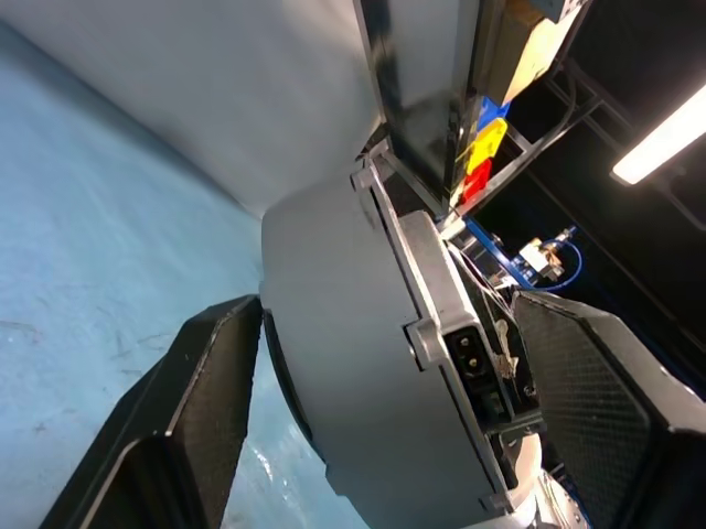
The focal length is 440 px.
Of point 399,414 and point 38,105, which has the smaller depth? Answer: Point 399,414
Point 399,414 to point 428,399, how far in cm? Answer: Approximately 0.6 cm
Where along the depth axis is point 484,390, counting from the camera in cm? Answer: Approximately 9.6 cm
Of point 312,503 and point 52,396, is the latter farther from the camera? True or false? Answer: False
Check whether point 24,386 lies at a greater depth than point 428,399. True or false? Answer: True
How far would I have to move to get from point 38,105 to point 484,390 in a straight line in cm? Answer: Approximately 43.7 cm
